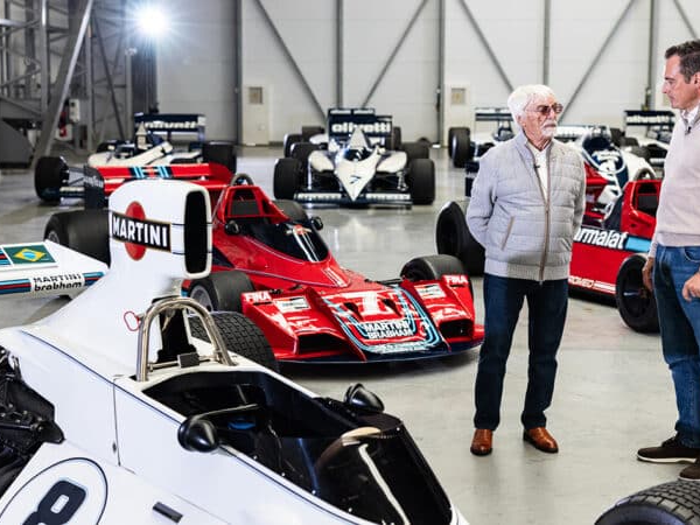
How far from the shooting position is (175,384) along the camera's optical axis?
154 inches

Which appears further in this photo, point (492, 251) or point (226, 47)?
point (226, 47)

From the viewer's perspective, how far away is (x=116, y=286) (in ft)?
14.1

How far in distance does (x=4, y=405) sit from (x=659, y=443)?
10.3ft

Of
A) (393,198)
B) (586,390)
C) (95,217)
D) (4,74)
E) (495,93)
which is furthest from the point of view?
(495,93)

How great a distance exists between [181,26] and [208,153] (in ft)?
43.7

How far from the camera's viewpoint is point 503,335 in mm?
5347

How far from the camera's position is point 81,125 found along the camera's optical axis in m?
27.7

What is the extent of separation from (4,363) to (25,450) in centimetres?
48

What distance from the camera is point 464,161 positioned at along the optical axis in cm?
2314

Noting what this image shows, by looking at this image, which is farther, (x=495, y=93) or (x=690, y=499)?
(x=495, y=93)

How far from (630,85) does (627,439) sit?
82.0ft

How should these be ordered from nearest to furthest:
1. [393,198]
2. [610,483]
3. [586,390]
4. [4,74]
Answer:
[610,483] → [586,390] → [393,198] → [4,74]

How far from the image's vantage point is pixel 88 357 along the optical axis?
4112 mm

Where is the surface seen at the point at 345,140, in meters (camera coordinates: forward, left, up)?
(17.34, 0.06, 1.82)

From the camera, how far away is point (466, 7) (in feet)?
97.5

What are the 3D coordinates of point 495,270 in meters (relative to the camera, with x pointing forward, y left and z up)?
(5.33, -0.67, -0.03)

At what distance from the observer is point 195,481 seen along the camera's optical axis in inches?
136

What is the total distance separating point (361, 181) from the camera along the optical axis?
51.1 ft

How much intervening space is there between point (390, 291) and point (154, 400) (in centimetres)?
386

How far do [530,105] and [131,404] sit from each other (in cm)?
243

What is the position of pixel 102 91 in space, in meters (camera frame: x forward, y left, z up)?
(29.80, 6.35, 4.38)

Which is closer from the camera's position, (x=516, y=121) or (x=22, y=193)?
(x=516, y=121)
